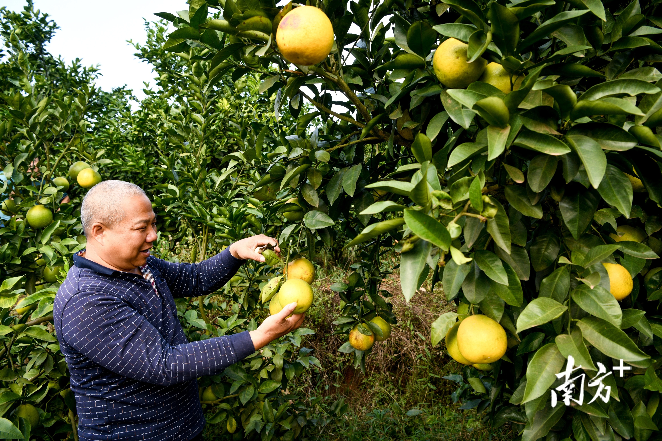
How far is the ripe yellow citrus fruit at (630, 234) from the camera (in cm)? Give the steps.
Opposite edges: (609, 234), (646, 235)
Real size ≈ 9.4 cm
Size in pixels = √((646 - 609)² + (235 - 234)²) = 37 px
Focal length ≈ 430 px
Depth = focal length × real size / size in pixels = 430 × 9.4 / 37 = 109.2 cm
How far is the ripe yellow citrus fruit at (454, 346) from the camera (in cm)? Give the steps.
Opposite edges: (456, 322), (467, 364)
Real size ≈ 11.1 cm
Size in pixels = √((467 - 456)² + (364 - 322)²) = 43 px
Depth = focal length × real size / size in pixels = 430 × 11.1 / 43 = 111.0 cm
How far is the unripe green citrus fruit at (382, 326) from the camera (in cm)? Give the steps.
Opposite edges: (379, 316), (379, 341)
Real size ≈ 8.6 cm
Size in pixels = 341 - 316 = 25 px
Depth = focal length × real size / size in pixels = 430 × 8.6 / 25 = 147.9 cm
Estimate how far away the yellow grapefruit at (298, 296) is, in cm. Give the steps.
Opposite edges: (295, 278), (295, 314)
Real size ≈ 10.3 cm
Size in pixels = 314 - 278 = 36 px
Depth = focal length × real size / size in pixels = 430 × 10.3 / 36 = 123.0 cm
